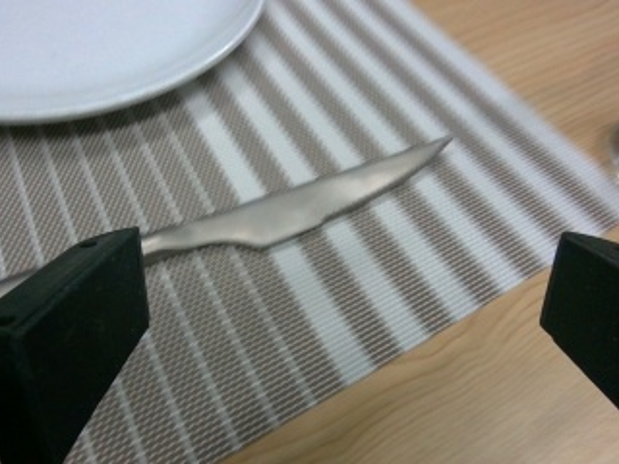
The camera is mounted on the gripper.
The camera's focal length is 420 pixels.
Query: Find a plate. Give the pixel, then the depth in mm.
Result: 60,49, 212 millimetres
Query: Along the viewing direction, how far away is point 577,337?
Result: 80 millimetres
Query: Point to a knife, then give the depth in mm.
Result: 283,207, 165 millimetres
Query: Locate the striped mat and estimate the distance from the camera (mm).
Result: 215,319, 144 millimetres
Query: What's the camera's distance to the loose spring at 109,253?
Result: I can't tell, because I don't see any loose spring.
Query: Of point 374,414 and point 64,368, is the latter farther from the camera? Write 1 for yes and 0 for no.
Result: 0
